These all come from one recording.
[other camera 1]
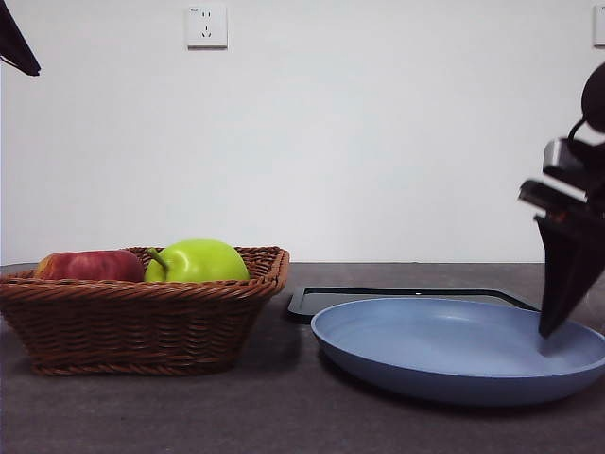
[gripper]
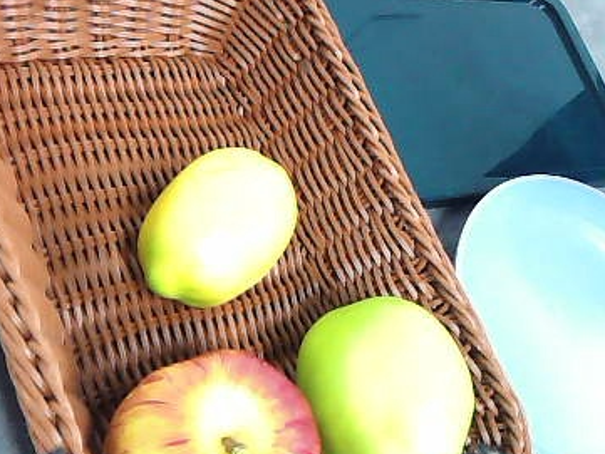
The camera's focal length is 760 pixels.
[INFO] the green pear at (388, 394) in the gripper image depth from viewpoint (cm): 28
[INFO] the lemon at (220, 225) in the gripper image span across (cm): 5
